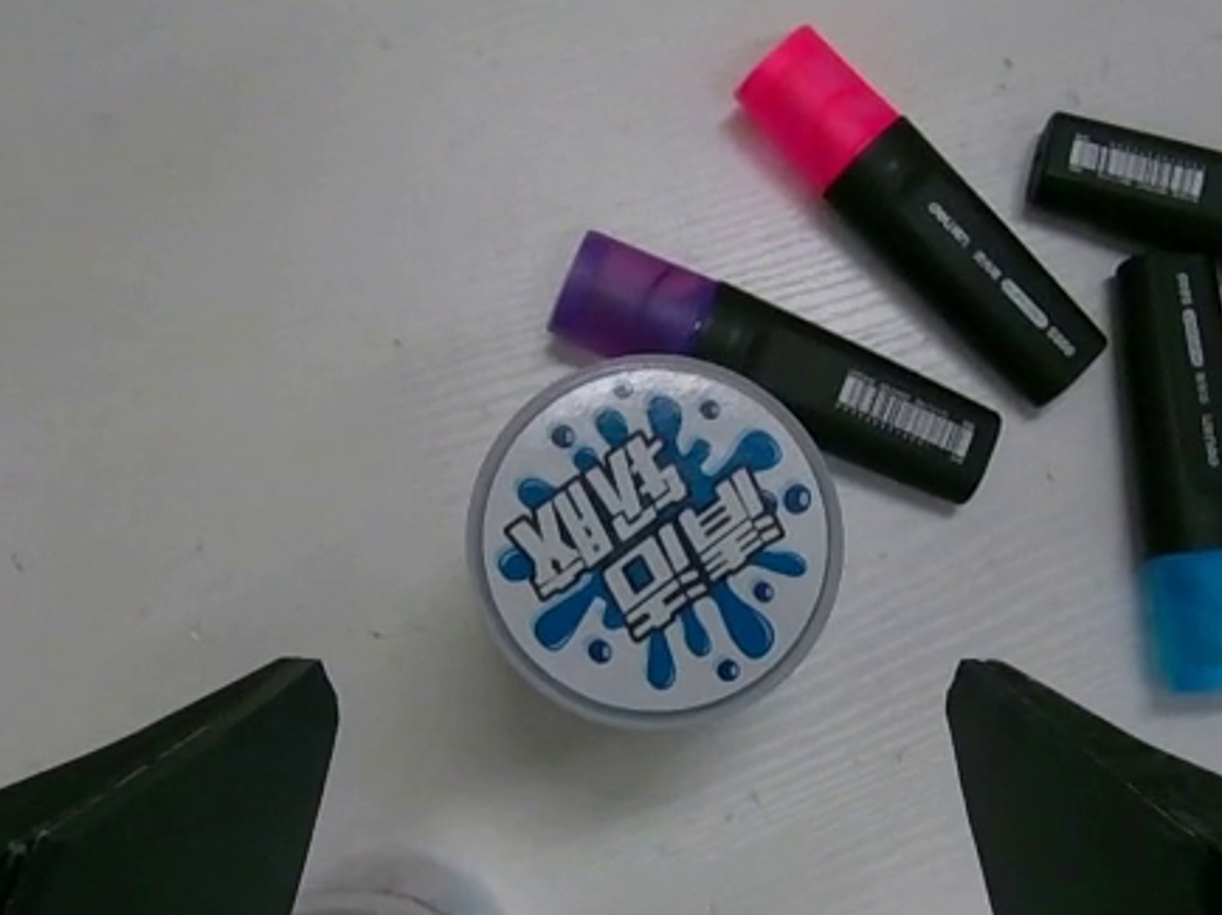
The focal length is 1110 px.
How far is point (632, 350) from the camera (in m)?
0.248
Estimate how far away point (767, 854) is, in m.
0.249
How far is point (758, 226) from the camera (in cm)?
26.6
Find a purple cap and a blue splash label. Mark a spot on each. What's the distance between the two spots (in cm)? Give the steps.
Purple cap: pixel (626, 305), depth ≈ 24.5 cm
Blue splash label: pixel (657, 519), depth ≈ 18.6 cm
Difference across the image ≈ 5.0 cm
Depth difference = 24.5 - 18.6 = 5.9 cm
Total distance = sqrt(difference across the image^2 + depth difference^2) = sqrt(5.0^2 + 5.9^2) = 7.7 cm
